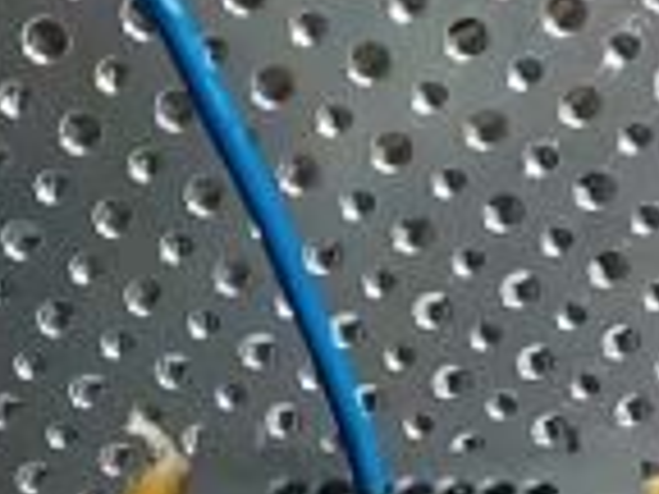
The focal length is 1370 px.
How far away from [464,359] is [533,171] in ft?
0.158

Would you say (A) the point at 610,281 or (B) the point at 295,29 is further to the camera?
(A) the point at 610,281

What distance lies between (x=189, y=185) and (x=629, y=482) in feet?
0.602

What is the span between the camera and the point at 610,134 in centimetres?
28.7

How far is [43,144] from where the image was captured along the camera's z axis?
28.5cm

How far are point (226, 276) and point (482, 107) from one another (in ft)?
0.224

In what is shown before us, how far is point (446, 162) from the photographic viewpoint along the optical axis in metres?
0.289

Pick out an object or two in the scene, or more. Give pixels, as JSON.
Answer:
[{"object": "blue cable", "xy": [203, 89]}]

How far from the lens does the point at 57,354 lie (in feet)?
1.012

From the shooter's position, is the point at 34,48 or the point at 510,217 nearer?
the point at 34,48

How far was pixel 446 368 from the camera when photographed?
1.029ft

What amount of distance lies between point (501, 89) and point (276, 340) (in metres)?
0.076

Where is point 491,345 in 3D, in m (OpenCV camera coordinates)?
(0.037, 0.022, 0.312)

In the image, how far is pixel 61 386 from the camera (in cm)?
31.3

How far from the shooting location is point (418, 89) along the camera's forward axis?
28.5 cm

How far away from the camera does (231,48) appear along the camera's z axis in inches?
10.87

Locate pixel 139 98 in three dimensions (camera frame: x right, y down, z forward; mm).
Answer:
(-38, -30, 281)
